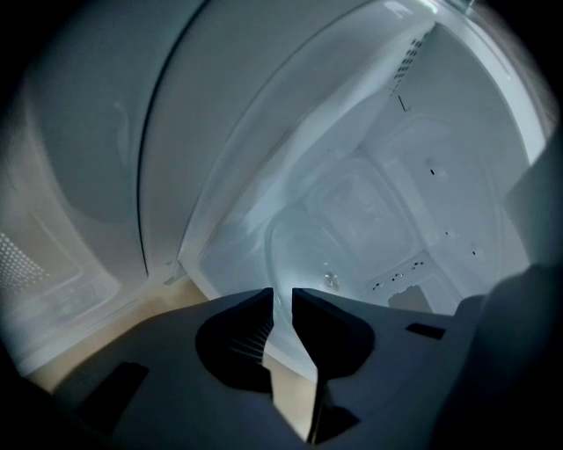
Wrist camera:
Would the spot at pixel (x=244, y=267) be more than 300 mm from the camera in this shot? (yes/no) no
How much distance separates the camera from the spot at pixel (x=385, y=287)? 241 mm
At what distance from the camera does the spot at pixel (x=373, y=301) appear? 235 mm
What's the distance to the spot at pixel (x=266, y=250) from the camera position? 159 mm
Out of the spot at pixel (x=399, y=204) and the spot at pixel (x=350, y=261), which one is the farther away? the spot at pixel (x=350, y=261)
